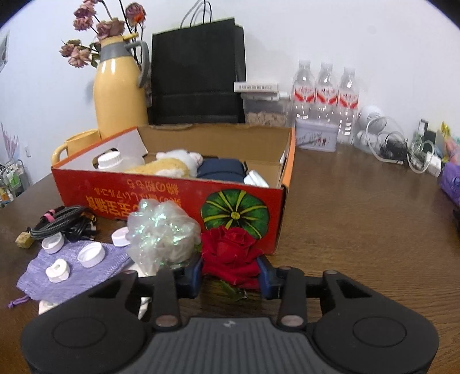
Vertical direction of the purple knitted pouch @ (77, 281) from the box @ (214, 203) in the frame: down
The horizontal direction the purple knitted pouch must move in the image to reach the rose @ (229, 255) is right.
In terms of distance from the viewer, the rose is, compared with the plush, closer.
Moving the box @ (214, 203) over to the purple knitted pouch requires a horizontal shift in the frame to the left.
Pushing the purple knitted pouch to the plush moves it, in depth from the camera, farther
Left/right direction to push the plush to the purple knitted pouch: left.
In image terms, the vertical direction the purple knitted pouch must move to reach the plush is up.
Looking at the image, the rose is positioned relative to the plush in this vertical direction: down.
